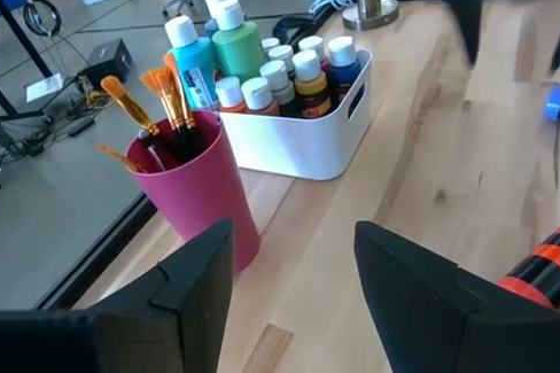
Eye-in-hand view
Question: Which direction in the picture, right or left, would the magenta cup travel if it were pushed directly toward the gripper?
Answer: right

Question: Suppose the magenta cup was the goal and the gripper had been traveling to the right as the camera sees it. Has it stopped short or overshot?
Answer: overshot

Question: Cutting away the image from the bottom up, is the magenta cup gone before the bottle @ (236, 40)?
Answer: yes

